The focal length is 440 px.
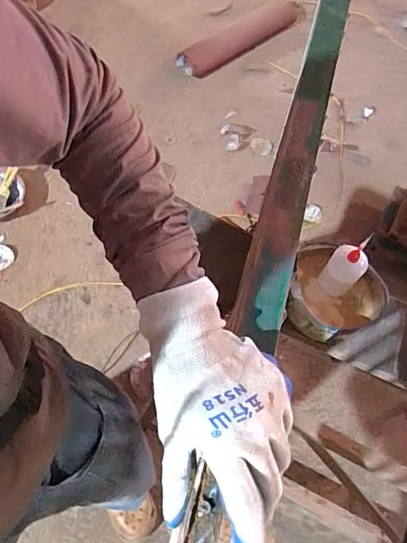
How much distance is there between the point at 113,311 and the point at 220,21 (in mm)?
1474

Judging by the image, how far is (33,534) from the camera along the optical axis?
3.713ft

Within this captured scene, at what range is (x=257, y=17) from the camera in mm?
1993

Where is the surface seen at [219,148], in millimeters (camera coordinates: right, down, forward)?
(62, -485, 1722)

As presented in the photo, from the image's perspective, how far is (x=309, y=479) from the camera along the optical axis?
121.8 cm

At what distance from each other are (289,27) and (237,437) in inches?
84.47

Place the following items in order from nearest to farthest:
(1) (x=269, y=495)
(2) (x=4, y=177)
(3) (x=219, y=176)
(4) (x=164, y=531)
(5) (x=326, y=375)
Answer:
(1) (x=269, y=495) < (4) (x=164, y=531) < (5) (x=326, y=375) < (2) (x=4, y=177) < (3) (x=219, y=176)

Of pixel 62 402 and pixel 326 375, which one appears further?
pixel 326 375

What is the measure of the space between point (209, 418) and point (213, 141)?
1561mm

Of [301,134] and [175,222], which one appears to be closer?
[175,222]

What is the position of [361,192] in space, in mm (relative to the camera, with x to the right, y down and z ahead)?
(608, -306, 1682)

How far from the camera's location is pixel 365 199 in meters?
1.673

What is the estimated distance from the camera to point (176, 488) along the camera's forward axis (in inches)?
12.16

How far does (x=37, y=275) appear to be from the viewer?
4.626 feet

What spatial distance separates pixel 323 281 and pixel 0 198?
1.192m

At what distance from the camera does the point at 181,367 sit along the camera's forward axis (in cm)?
29.9

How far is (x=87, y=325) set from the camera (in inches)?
53.23

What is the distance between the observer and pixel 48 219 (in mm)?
1557

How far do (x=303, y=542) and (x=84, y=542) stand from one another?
575 millimetres

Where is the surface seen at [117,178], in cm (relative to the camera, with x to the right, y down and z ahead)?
(-6.3, -6.7, 31.8)

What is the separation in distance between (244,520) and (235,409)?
6.3 cm

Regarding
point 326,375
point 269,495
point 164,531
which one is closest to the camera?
point 269,495

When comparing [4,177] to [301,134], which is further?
[4,177]
